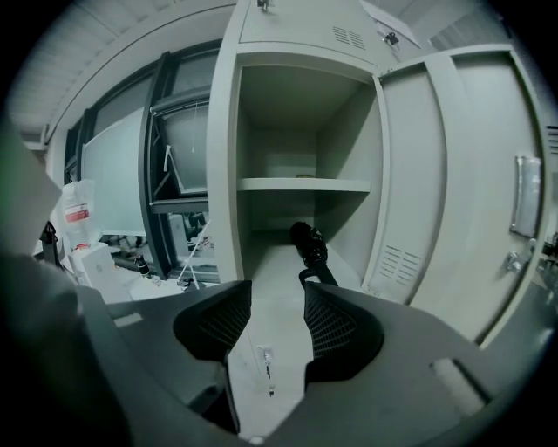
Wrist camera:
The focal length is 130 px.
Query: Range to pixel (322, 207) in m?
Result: about 0.508 m
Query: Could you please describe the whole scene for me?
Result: A gripper with two dark, ridged fingers is reaching towards an open, pale metal locker with a shelf inside. A shiny black object sits in the lower compartment, and the locker door is swung open to the right. Dark-framed windows and some white items can be seen on the left.
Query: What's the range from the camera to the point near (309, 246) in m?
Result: about 0.313 m
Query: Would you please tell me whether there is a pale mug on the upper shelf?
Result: No, there isn't.
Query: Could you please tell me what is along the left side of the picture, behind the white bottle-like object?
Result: It is a dark-framed window with a pale blind or covering over part of it.
